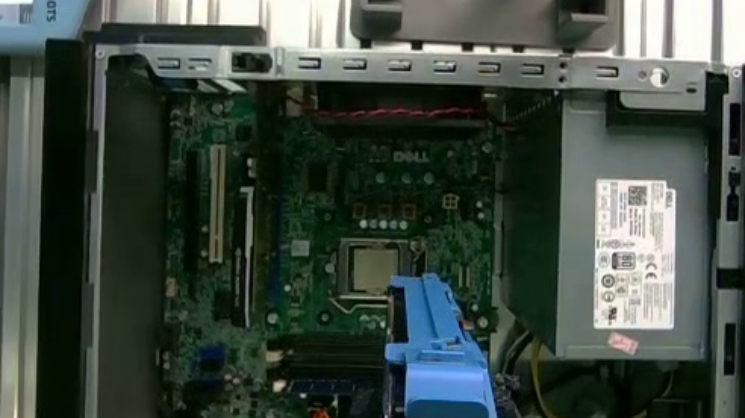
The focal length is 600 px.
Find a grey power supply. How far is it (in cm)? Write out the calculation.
Location: (626, 237)
Edge pixels: (622, 97), (622, 358)
Apparent size = 358 − 97 = 261 px
Real size ≈ 13.4 cm
Depth = focal length × real size / apparent size = 600 × 13.4 / 261 = 30.8 cm
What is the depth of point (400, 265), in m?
0.444
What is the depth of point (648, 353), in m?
0.311
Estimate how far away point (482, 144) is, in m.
0.451
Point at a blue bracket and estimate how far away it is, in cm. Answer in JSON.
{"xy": [436, 379], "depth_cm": 13.9}
